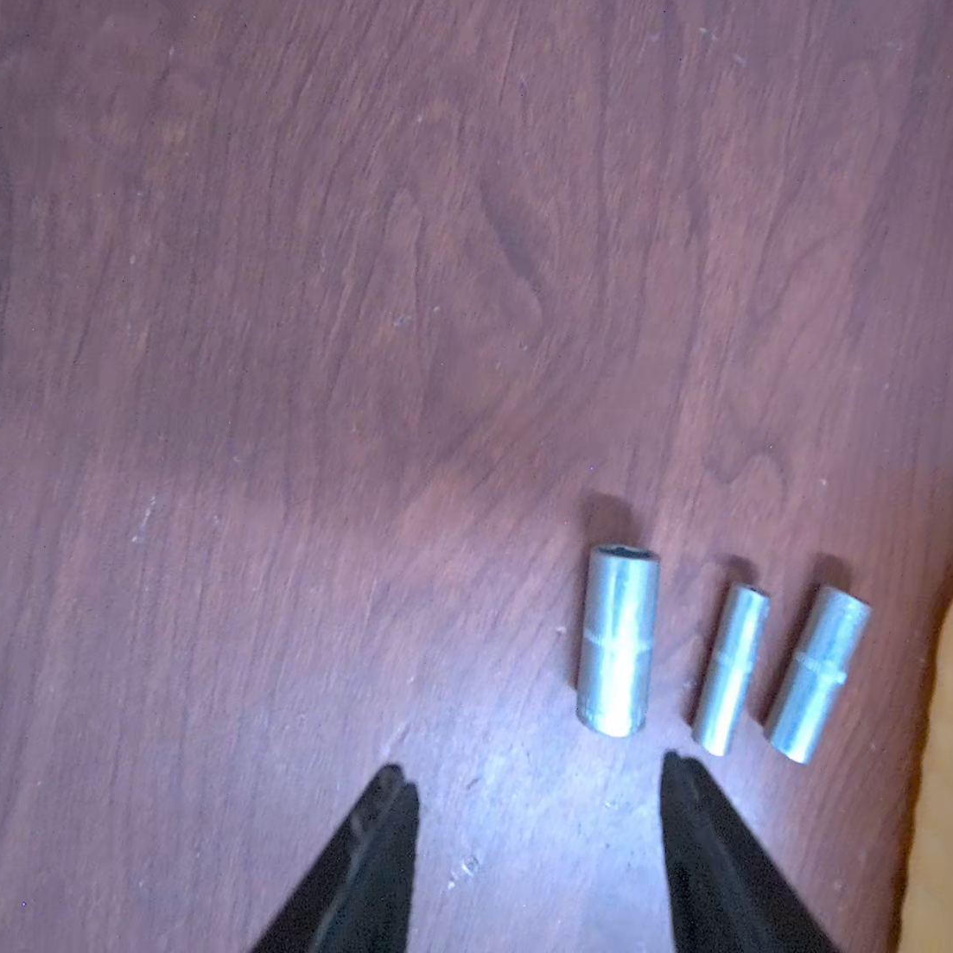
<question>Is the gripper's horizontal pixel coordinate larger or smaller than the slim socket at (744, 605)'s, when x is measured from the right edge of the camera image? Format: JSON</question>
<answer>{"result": "larger"}</answer>
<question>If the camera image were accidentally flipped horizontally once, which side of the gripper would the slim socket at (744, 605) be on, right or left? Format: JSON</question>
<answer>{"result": "left"}</answer>
